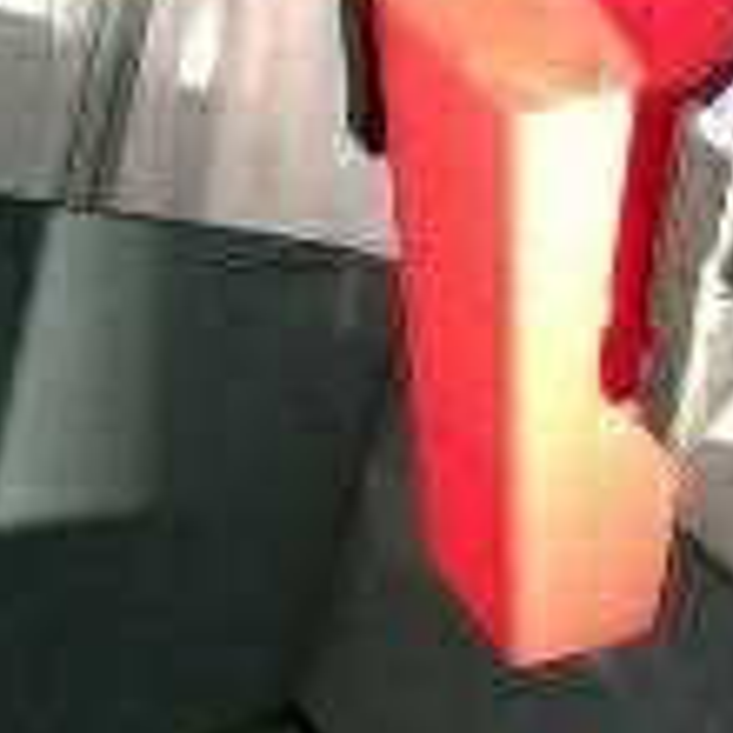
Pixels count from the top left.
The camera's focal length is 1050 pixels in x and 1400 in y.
**How do the spot at (249, 16) and the spot at (549, 169) compare, which is closer to the camera?**
The spot at (549, 169)

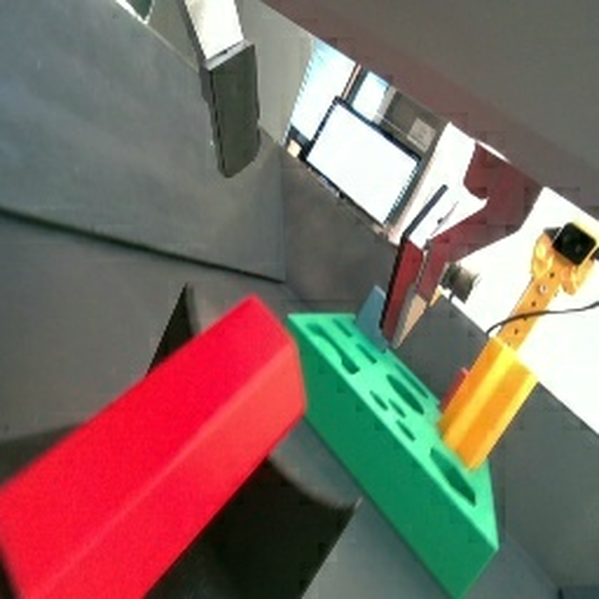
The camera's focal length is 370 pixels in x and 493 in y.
**How do the spot at (522, 490) and the spot at (373, 178) compare, which is closer to the camera?**
The spot at (522, 490)

